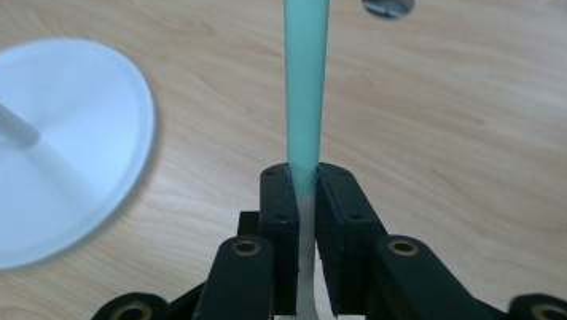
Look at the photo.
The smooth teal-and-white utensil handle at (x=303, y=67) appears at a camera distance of 8.5 centimeters.
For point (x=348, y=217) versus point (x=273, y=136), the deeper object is point (x=273, y=136).
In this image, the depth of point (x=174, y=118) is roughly 29.0 centimeters.
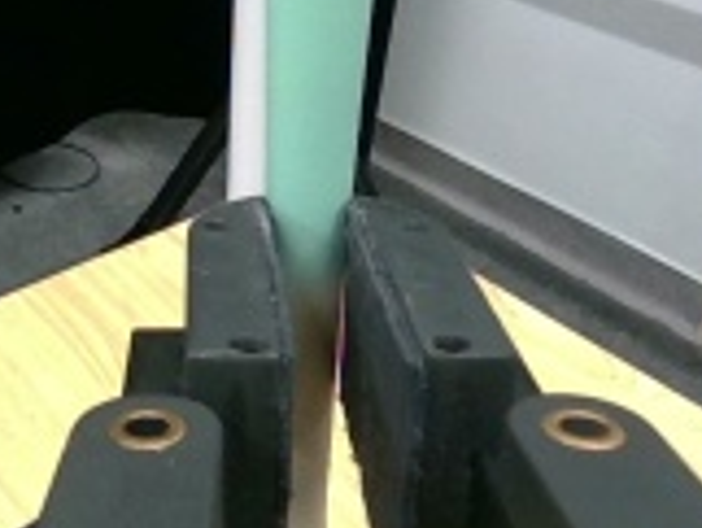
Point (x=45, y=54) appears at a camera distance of 165.9 centimeters.
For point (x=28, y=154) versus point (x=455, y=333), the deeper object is point (x=28, y=154).
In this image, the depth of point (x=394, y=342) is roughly 8.2 centimeters.
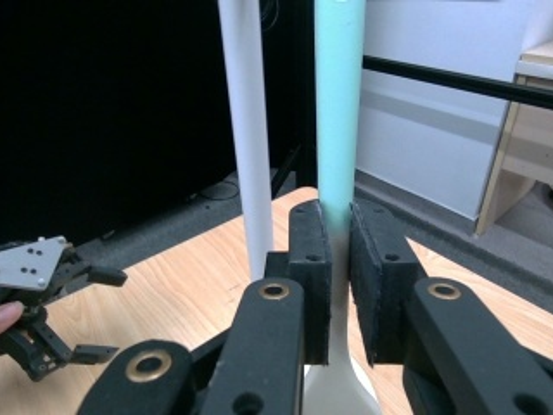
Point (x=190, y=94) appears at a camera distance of 160.3 centimeters.
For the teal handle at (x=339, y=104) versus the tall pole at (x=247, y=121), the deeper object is the tall pole.
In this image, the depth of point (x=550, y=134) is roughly 119.2 centimeters.
